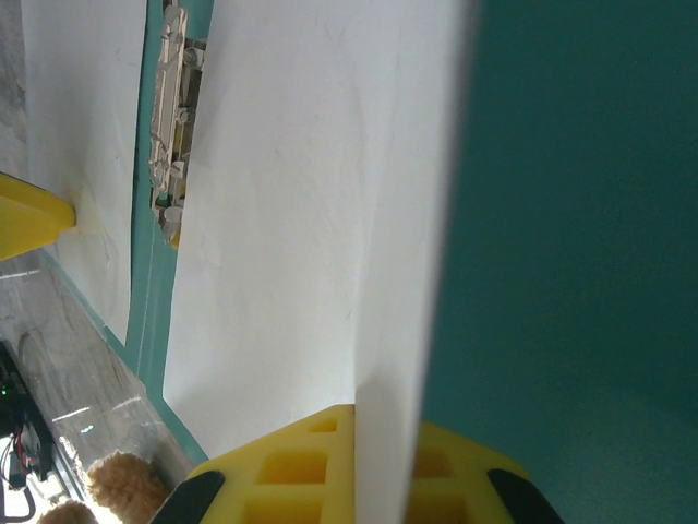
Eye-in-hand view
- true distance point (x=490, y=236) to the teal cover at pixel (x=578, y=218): 2 cm.
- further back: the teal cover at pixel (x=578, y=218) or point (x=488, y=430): Point (x=488, y=430).
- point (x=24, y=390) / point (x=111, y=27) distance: 45 cm.
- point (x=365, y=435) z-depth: 7 cm.
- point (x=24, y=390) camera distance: 49 cm.
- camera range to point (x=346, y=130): 14 cm.
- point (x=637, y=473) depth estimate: 10 cm.
